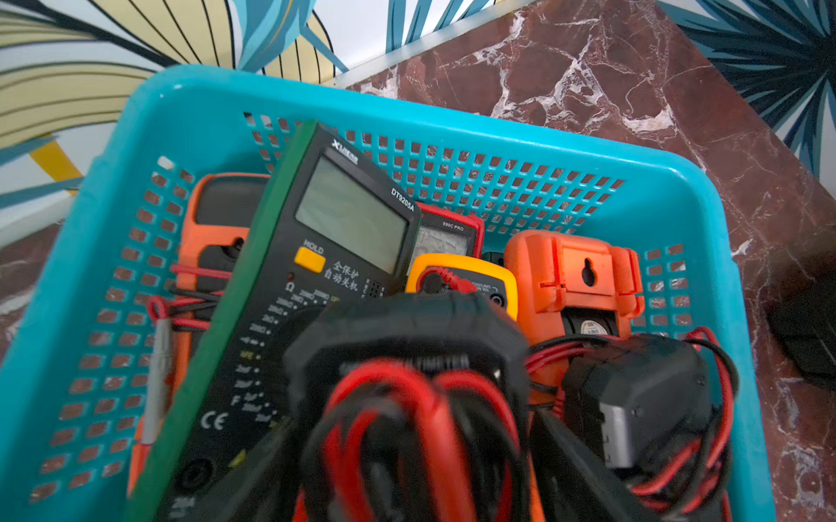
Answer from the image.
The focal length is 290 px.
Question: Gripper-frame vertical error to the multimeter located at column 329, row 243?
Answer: 3.0 centimeters up

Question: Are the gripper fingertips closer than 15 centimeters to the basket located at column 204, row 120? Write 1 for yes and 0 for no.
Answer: 0

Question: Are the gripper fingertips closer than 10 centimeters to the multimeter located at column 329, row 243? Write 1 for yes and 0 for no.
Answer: 1

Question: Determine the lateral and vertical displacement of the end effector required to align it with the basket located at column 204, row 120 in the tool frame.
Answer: 13.1 centimeters left, then 7.8 centimeters up

